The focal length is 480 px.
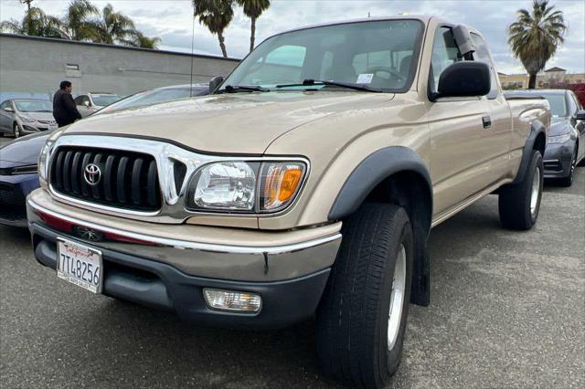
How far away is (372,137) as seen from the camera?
2078 millimetres

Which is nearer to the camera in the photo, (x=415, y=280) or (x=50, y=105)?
(x=415, y=280)

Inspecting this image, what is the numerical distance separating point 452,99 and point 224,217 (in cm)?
180

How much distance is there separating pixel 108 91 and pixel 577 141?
853 inches

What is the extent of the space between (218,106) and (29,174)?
2543 mm

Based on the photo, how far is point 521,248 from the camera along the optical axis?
168 inches

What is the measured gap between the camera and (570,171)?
732cm

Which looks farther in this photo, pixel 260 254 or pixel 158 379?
pixel 158 379

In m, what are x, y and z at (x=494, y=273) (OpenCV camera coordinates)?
(1.52, 0.60, 3.63)

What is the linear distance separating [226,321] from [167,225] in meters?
0.41

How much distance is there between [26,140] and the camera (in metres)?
4.52

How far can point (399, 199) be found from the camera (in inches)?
94.0

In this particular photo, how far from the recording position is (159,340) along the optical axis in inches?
103

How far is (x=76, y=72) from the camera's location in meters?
22.9

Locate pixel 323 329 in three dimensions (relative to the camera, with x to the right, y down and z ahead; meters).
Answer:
(0.12, 0.54, 1.92)

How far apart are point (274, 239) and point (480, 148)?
2183 millimetres

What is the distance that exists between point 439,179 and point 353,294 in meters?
1.16

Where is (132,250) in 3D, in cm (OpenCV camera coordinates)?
(-60, 21, 180)

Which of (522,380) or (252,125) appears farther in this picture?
(522,380)

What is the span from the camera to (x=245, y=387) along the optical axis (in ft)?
7.19

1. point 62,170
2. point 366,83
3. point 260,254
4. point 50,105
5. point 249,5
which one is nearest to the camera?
point 260,254

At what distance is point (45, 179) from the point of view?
232 cm

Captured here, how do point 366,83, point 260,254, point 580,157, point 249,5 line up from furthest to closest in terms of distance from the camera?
point 249,5 > point 580,157 > point 366,83 > point 260,254
